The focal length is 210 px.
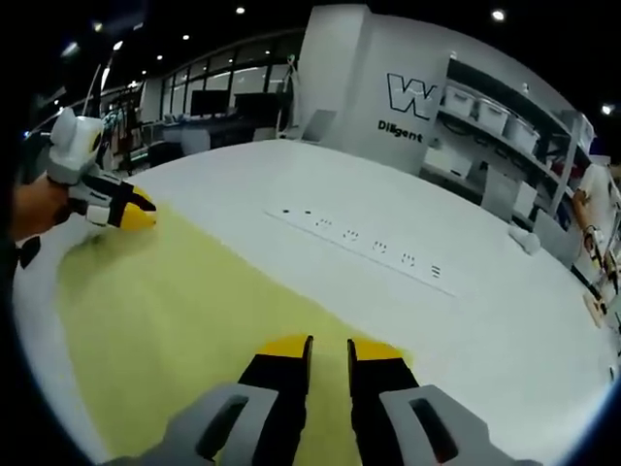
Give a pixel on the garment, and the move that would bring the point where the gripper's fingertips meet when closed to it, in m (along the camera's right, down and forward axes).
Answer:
[174, 300], offset (-0.138, -0.006, 0.010)

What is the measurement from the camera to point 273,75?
2.529 m

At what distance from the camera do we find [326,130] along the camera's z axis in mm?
1738

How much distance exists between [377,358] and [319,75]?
2.530 meters

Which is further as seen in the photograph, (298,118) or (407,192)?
(298,118)

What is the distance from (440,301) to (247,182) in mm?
380

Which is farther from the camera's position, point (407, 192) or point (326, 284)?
point (407, 192)

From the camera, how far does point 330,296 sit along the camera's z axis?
0.185 m

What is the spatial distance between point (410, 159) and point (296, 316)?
7.903ft

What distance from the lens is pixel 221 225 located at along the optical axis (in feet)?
0.802

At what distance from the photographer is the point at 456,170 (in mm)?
1556

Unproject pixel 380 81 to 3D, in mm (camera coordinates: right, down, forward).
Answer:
(673, -1864, 1734)

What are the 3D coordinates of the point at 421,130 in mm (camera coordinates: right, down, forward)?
(1114, -1266, 1851)

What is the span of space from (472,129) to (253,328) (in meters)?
2.263

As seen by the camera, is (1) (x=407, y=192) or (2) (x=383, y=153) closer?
(1) (x=407, y=192)

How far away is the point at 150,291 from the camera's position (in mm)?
135

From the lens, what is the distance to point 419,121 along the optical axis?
1810 mm

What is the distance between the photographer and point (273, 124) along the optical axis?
6.856 feet
